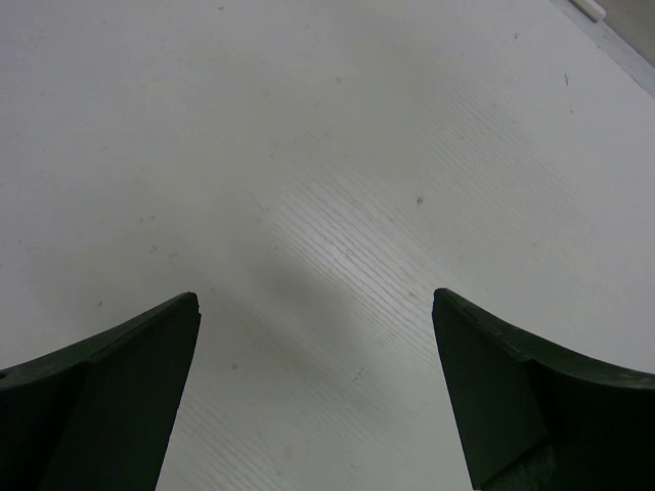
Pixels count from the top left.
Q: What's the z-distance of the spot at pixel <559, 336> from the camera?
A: 27 cm
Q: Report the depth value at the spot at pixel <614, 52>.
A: 30 cm
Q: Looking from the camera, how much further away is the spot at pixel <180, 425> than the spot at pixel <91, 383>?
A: 15 cm
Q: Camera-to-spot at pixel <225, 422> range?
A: 24 cm
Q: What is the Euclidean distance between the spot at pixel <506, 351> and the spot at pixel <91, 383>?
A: 9 cm
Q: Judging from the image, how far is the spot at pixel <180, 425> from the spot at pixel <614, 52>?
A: 40 cm
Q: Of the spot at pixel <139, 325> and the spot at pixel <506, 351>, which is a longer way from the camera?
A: the spot at pixel <139, 325>
